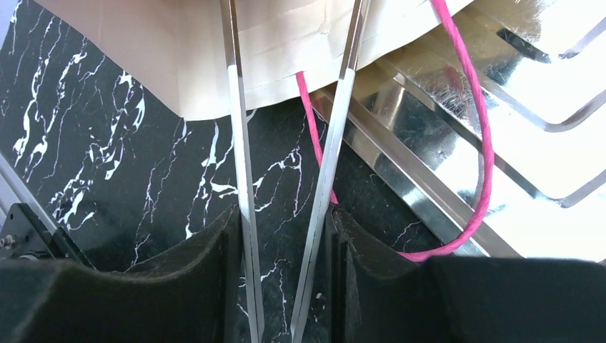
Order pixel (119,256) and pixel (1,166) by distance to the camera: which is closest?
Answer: pixel (119,256)
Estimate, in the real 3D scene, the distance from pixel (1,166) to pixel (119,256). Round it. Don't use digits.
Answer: twenty-four centimetres
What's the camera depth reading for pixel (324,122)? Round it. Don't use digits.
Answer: eighteen centimetres
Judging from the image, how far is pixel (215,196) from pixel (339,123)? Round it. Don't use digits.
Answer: ten centimetres
